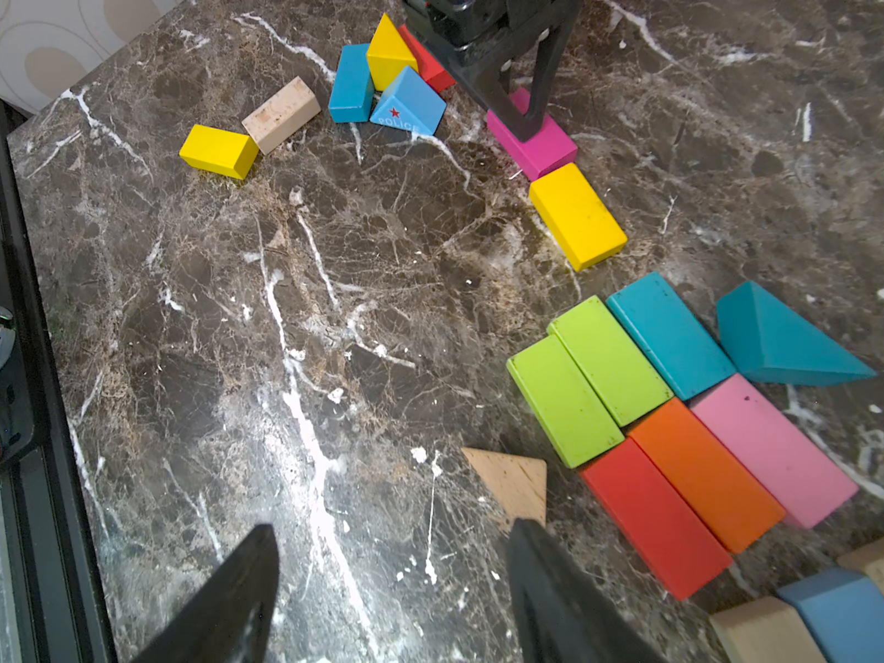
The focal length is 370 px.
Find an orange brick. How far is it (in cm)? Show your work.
Location: (708, 474)
Endpoints: (681, 495), (730, 452)
Span in the image = √((730 - 681)² + (495 - 452)²) = 65 px
True span ≈ 3.0 cm
Distance = focal length · true span / span in the image = 370 · 3.0 / 65 = 17.1 cm
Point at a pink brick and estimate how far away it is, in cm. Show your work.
Location: (774, 448)
Endpoints: (748, 469), (795, 427)
Span in the image = √((795 - 748)² + (469 - 427)²) = 63 px
True span ≈ 2.8 cm
Distance = focal length · true span / span in the image = 370 · 2.8 / 63 = 16.4 cm
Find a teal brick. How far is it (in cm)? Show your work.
Location: (670, 333)
Endpoints: (645, 355), (695, 317)
Span in the image = √((695 - 645)² + (355 - 317)²) = 63 px
True span ≈ 3.1 cm
Distance = focal length · true span / span in the image = 370 · 3.1 / 63 = 18.2 cm
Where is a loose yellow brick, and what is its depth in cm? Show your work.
Location: (217, 151)
Endpoints: (213, 172), (225, 130)
Span in the image = √((225 - 213)² + (172 - 130)²) = 44 px
True span ≈ 3.4 cm
Distance = focal length · true span / span in the image = 370 · 3.4 / 44 = 28.6 cm
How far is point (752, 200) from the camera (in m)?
0.22
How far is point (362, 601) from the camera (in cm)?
20.4
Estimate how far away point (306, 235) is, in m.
0.28
